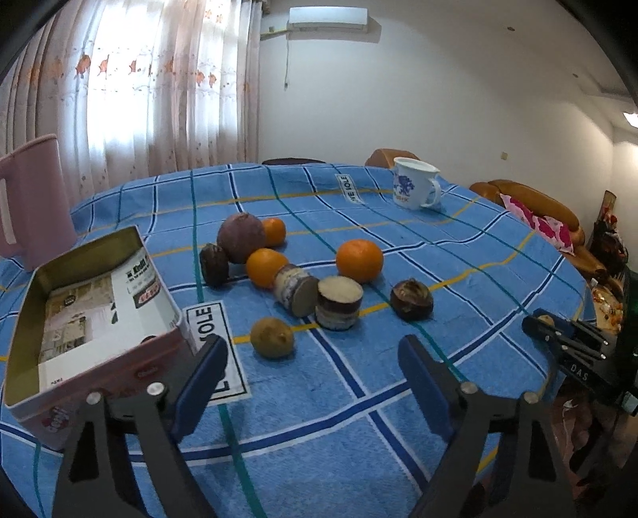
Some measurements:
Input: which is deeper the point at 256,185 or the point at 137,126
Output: The point at 137,126
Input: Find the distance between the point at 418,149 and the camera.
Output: Around 2172 mm
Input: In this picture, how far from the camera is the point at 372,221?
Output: Around 379 mm
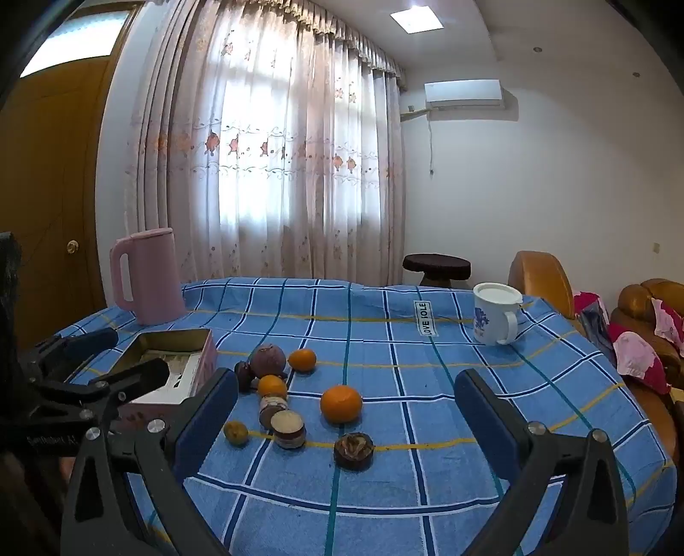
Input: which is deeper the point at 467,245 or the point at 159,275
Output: The point at 467,245
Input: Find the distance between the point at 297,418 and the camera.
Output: Around 245 mm
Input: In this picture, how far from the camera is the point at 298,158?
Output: Around 1444 mm
